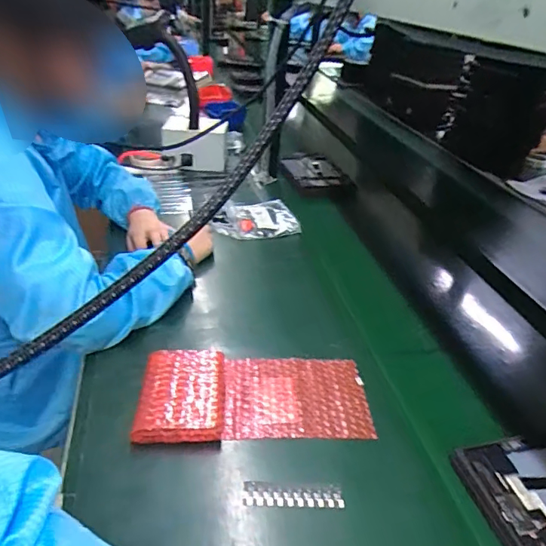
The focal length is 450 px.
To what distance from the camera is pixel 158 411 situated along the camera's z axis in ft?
1.605

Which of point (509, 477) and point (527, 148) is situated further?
point (527, 148)

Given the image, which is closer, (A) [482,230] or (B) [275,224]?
(B) [275,224]

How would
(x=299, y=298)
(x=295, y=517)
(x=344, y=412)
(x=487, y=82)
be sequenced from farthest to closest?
(x=487, y=82), (x=299, y=298), (x=344, y=412), (x=295, y=517)

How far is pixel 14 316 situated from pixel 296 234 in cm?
49.5

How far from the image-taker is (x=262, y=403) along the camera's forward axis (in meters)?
0.533

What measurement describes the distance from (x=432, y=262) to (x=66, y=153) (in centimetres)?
119.8

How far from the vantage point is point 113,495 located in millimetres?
435

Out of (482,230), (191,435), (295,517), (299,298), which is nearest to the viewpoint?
(295,517)

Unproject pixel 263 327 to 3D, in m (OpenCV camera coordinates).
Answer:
(-0.015, 0.089, 0.730)

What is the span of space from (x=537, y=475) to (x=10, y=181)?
67.0 cm

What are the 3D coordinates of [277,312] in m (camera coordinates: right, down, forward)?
(0.007, 0.067, 0.752)

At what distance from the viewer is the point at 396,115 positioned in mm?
1906

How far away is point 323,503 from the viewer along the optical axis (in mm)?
441

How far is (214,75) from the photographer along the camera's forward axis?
5.881 feet

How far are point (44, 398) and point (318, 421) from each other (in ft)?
1.611

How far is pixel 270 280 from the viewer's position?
788 millimetres

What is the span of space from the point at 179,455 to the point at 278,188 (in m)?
0.734

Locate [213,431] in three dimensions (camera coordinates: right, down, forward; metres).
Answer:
(-0.064, 0.170, 0.480)

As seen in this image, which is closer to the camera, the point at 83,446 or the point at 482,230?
the point at 83,446

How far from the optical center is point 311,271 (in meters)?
0.792

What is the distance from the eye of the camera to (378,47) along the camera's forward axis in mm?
1771

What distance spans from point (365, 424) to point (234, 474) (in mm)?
160
